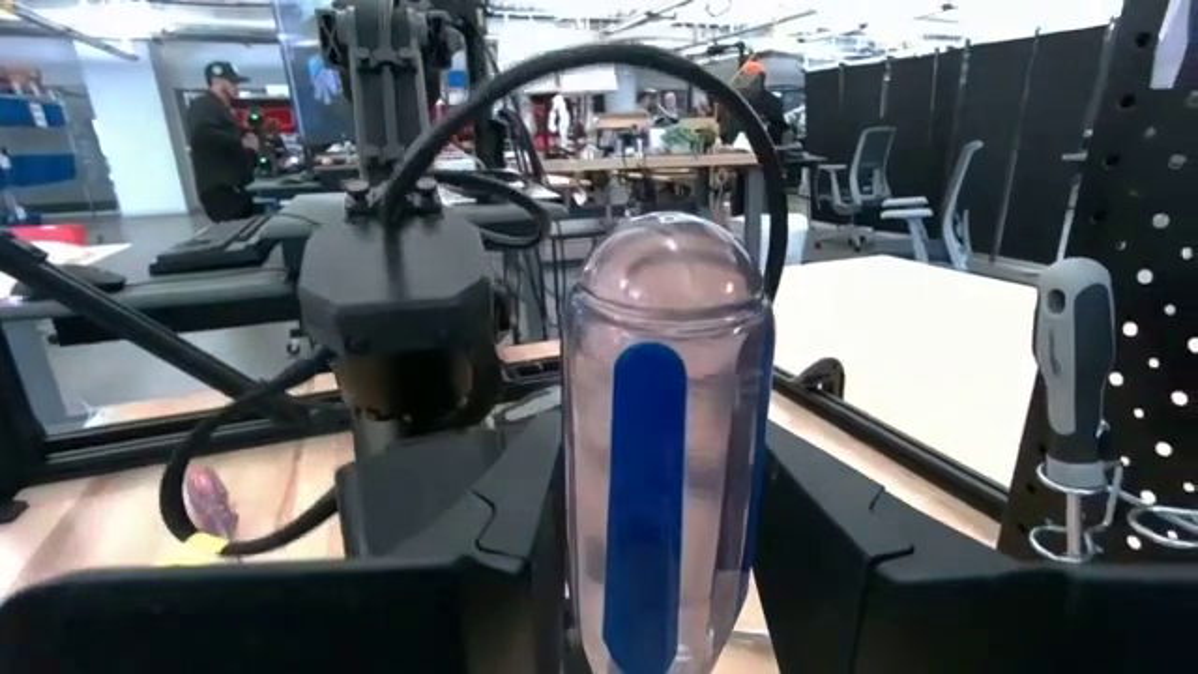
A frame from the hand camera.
How long is the handle at pixel <1075, 302> in reality? Give it in centimetres. Roughly is fine. -> About 9 cm
